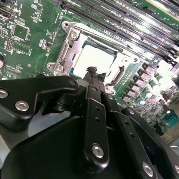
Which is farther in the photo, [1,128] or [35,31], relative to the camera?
[35,31]

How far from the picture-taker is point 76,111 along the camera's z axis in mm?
105

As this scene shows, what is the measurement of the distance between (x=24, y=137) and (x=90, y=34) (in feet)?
0.441

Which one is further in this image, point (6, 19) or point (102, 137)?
point (6, 19)

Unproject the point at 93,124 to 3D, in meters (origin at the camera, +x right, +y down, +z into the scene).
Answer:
(0.002, 0.018, 0.077)

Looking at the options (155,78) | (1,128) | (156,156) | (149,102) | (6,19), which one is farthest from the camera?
(149,102)

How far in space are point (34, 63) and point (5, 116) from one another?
0.137m

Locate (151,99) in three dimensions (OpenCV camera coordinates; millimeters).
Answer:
(92, 15, 224)

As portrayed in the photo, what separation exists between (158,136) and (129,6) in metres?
0.127

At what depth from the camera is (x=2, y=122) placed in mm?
67

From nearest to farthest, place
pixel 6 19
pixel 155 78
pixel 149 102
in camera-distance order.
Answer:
pixel 6 19
pixel 155 78
pixel 149 102

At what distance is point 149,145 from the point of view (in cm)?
9.9

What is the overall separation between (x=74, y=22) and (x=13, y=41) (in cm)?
7.8

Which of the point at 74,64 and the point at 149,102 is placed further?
the point at 149,102

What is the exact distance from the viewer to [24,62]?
0.188 meters

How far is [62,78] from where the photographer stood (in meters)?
0.111

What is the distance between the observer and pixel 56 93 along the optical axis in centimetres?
10.0

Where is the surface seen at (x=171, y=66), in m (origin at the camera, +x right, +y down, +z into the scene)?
(0.105, -0.030, 0.195)

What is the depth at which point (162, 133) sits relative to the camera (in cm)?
23.3

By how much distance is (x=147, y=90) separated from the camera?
0.699 feet

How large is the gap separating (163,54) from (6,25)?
18.8 cm

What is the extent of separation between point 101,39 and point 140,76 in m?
0.072

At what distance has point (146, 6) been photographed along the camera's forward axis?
0.147 metres
